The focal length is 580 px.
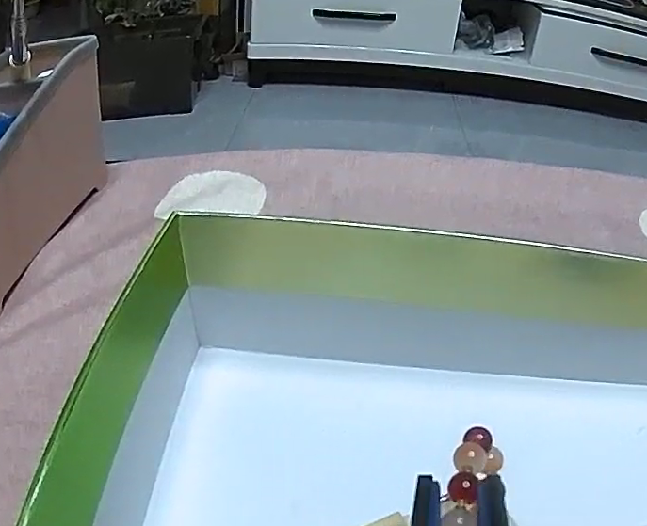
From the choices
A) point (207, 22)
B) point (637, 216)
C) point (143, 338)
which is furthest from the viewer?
point (207, 22)

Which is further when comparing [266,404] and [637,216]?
[637,216]

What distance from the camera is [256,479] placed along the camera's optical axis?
0.205m

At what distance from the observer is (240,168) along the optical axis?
0.388 m

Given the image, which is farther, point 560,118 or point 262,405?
point 560,118

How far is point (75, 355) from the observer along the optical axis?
25.8 cm

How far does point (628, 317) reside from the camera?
8.44 inches

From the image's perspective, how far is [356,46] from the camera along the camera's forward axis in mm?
1614

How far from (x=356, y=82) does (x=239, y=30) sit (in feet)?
1.398

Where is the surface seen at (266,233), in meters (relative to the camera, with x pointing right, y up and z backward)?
(-0.021, 0.011, -0.216)

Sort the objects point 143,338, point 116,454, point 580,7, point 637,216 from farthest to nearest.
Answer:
point 580,7 → point 637,216 → point 143,338 → point 116,454

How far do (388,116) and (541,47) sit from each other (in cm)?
51.8

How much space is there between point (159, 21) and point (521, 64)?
1.084 meters

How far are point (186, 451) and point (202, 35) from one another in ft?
5.330

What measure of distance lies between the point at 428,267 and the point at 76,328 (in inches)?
6.98

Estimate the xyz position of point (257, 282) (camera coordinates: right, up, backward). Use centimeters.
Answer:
(-2.6, -0.7, -23.0)

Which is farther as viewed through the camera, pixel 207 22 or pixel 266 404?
pixel 207 22

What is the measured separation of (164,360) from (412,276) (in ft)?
0.329

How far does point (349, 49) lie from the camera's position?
5.309 feet

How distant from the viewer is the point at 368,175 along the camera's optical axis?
384mm

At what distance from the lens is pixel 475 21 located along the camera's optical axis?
1.608 meters

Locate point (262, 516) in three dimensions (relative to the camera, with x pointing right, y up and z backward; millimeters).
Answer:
(-25, -89, -193)

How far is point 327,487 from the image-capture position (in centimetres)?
20.2
